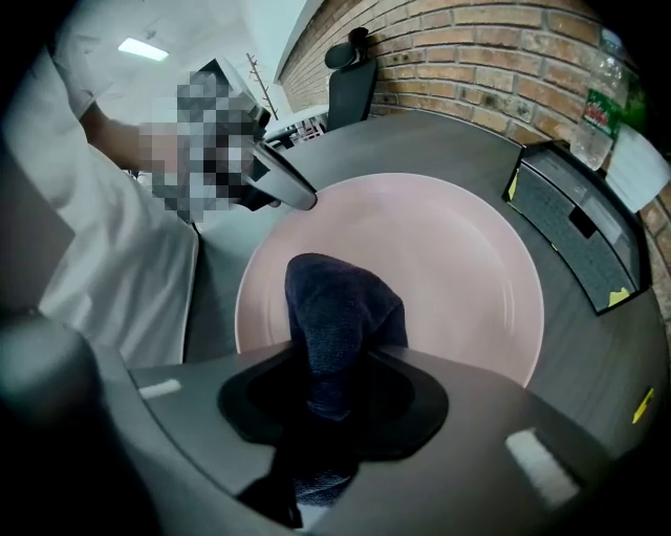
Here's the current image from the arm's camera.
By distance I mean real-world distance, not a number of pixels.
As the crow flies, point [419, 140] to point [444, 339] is thirty-eight centimetres.
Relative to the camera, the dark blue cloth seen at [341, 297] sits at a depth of ten centimetres.
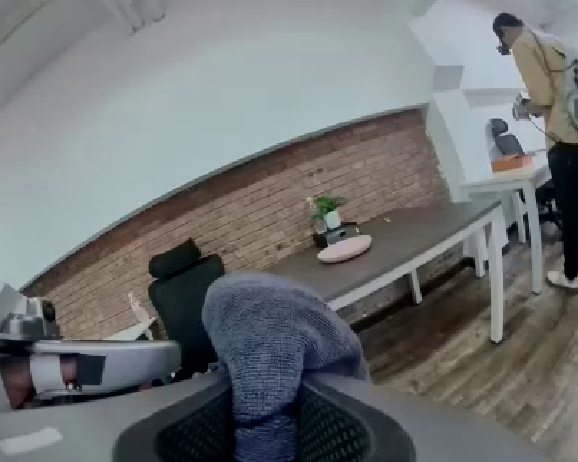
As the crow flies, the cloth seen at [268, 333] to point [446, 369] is one hundred thirty-two centimetres.
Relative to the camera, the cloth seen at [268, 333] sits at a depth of nine centimetres.
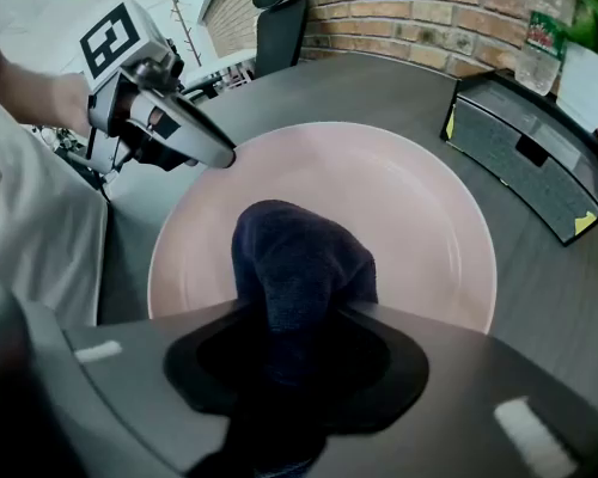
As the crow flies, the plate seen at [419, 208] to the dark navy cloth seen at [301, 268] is eleven centimetres.
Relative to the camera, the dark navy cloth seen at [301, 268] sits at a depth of nine centimetres.
